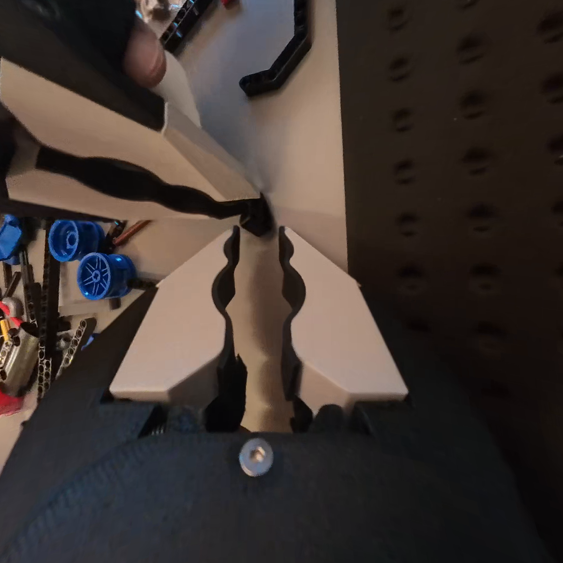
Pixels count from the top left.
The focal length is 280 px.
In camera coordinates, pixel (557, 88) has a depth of 3.9 inches.
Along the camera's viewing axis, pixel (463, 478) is 2.2 inches out.
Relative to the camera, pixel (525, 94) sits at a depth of 4.0 inches.
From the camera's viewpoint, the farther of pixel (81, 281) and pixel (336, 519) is pixel (81, 281).
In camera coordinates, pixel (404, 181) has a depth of 4.6 inches.
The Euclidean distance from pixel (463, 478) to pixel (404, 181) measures 3.9 inches.
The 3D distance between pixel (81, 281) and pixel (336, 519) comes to 7.7 inches.
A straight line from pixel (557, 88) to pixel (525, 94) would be 0.3 inches long.
